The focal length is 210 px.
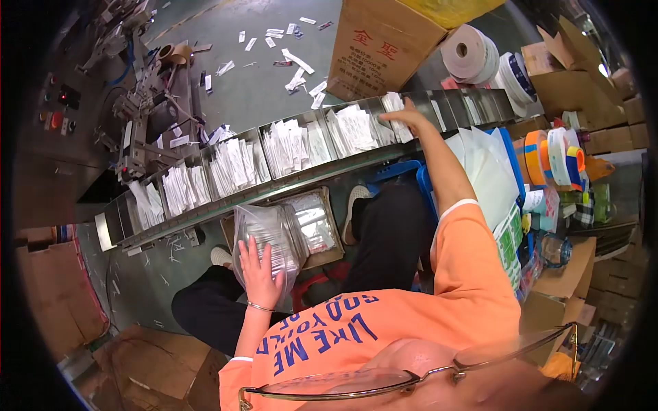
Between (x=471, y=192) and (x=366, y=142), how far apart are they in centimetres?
26.7

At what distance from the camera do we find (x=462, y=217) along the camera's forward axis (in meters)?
0.28

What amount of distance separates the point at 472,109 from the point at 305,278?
90.6cm

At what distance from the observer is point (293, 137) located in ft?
1.45

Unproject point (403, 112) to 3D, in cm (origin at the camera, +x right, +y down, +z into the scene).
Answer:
(15.6, -20.3, 44.0)

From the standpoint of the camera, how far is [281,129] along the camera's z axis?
43.4cm

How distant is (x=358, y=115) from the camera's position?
1.536 ft

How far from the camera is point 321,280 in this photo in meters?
0.76

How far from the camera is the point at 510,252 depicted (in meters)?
0.47

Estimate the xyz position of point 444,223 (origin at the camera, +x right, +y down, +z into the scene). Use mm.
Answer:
(176, 37, 308)

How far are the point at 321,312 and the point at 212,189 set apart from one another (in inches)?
14.99

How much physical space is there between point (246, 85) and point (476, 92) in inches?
38.47

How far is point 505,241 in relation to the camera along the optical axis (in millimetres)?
466

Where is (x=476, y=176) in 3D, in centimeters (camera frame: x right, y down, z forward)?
(35.4, -6.2, 44.2)

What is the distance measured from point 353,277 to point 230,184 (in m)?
0.35

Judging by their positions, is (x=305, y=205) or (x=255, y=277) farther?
(x=305, y=205)

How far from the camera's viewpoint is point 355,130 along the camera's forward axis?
1.550 ft

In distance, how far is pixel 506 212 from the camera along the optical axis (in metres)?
0.48

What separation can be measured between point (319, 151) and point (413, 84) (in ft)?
2.74
